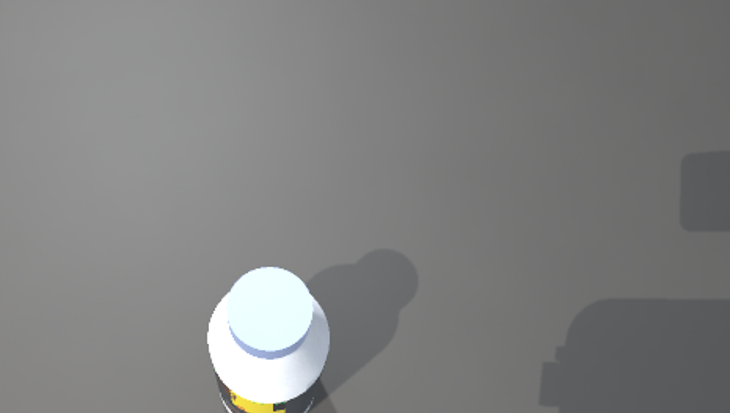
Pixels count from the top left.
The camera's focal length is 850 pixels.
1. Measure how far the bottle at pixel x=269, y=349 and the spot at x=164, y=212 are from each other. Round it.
0.17 metres.
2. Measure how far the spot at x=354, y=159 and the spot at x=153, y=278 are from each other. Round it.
0.13 metres.
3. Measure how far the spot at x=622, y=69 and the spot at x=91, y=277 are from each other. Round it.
0.31 metres.
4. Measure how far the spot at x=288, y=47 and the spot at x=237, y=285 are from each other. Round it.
0.22 metres.
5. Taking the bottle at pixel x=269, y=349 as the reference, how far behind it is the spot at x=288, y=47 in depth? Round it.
0.20 metres.
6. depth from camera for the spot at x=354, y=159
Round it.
0.46 metres.
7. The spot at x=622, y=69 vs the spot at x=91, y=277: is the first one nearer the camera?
No.
